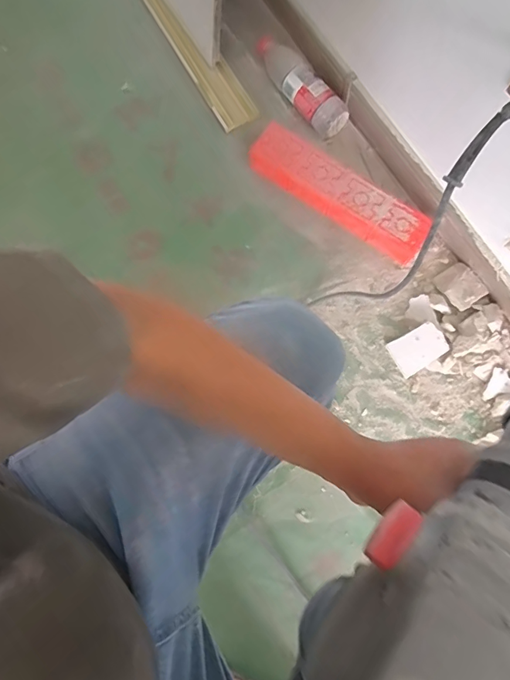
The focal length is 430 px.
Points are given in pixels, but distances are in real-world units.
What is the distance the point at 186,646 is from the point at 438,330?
1.920 ft

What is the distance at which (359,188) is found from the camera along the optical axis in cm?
74.7

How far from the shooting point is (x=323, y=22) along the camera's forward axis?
701 millimetres

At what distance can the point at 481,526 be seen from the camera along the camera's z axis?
0.232m

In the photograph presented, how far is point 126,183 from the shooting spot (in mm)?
831

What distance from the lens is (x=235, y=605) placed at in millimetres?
696

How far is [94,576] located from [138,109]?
2.862 ft

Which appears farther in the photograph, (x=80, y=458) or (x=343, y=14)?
(x=343, y=14)

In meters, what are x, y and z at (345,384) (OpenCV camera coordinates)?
(0.157, 0.078, 0.750)

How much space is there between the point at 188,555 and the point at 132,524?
7.2 cm

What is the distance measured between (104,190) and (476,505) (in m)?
0.806

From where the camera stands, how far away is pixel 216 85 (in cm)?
82.1

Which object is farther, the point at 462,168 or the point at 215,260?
the point at 215,260

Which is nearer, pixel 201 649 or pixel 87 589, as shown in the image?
pixel 87 589

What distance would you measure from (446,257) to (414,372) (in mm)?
216

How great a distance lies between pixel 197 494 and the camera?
0.404m

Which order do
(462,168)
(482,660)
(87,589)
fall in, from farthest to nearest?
(462,168) > (87,589) > (482,660)

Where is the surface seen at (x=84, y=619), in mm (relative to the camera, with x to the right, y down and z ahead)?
(-98, 160, 248)

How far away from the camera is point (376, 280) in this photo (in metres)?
0.770

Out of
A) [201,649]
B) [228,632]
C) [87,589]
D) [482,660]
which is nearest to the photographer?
[482,660]

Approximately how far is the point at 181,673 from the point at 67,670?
0.210 metres

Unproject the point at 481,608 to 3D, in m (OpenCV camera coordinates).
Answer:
(0.112, 0.133, 0.214)

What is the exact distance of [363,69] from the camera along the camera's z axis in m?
0.723
